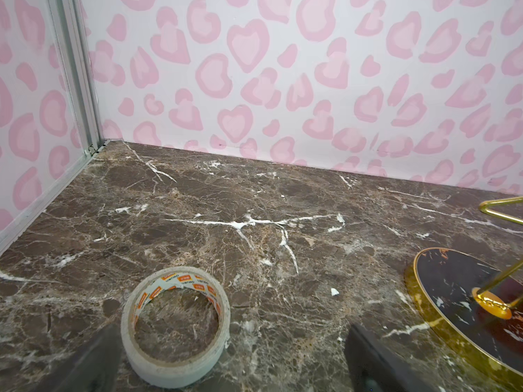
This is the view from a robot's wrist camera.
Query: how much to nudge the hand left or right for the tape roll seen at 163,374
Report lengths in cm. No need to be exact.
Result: Roughly 5 cm to the left for the tape roll seen at 163,374.
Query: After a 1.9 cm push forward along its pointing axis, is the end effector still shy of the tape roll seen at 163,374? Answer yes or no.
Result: Yes
